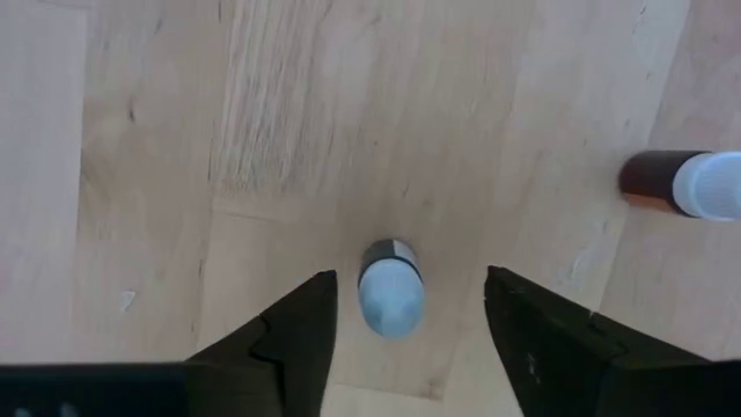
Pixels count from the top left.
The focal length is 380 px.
depth of the pale cap = 9.1 cm
the pale cap physical width = 1.6 cm
